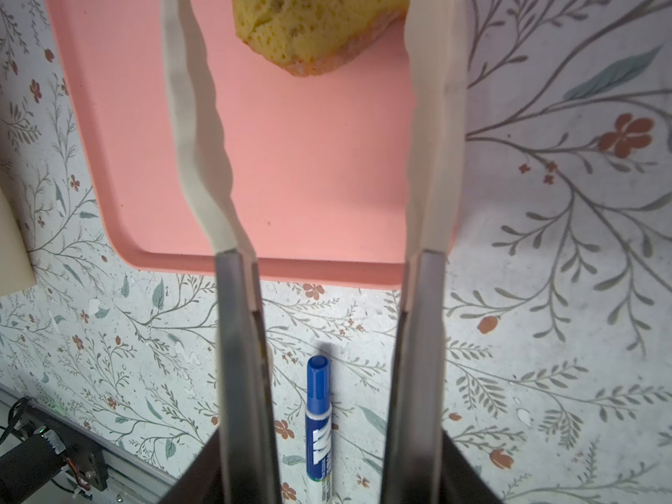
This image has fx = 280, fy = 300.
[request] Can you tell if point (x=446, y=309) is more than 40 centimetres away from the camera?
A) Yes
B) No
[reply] B
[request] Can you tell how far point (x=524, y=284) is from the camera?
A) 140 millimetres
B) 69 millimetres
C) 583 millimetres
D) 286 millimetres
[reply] A
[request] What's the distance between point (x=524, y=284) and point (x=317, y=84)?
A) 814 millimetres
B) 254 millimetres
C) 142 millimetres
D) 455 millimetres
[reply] C
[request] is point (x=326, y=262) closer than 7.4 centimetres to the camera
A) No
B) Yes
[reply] A
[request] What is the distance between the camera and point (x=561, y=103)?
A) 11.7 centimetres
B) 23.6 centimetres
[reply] A
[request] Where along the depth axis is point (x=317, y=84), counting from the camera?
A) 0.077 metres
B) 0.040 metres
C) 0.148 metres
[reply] C
